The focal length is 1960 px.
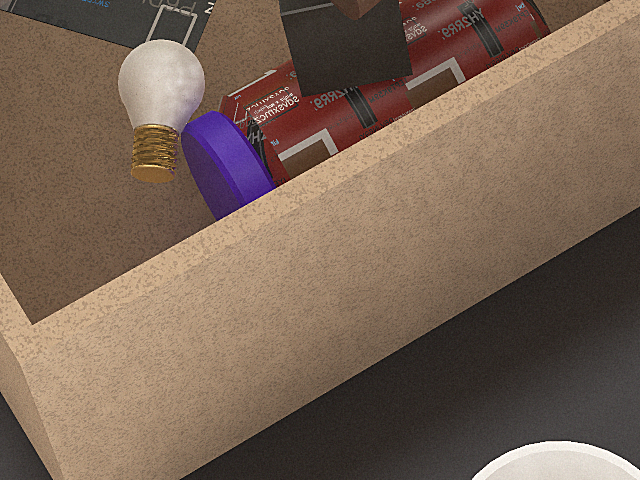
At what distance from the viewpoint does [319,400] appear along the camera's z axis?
735mm

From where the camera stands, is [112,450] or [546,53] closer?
[546,53]

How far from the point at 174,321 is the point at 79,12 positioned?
243 mm

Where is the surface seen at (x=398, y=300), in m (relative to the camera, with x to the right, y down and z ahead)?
(0.028, 0.022, 0.698)

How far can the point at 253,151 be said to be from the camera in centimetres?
70.7

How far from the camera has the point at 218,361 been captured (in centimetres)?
64.6

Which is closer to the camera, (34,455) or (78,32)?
(34,455)

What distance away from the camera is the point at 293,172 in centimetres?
70.5

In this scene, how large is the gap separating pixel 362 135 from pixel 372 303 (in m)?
0.066

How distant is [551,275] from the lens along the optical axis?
75.6cm

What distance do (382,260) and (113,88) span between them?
7.15 inches

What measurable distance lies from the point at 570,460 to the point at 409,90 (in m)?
0.165

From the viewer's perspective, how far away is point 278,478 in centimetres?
72.2

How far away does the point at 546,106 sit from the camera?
627 mm

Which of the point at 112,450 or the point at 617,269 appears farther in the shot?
the point at 617,269

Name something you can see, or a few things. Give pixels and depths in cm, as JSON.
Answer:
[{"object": "bulb", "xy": [159, 104], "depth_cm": 71.2}]

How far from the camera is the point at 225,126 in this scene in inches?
28.04

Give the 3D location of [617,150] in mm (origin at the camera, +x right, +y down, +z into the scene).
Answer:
(107, -32, 700)
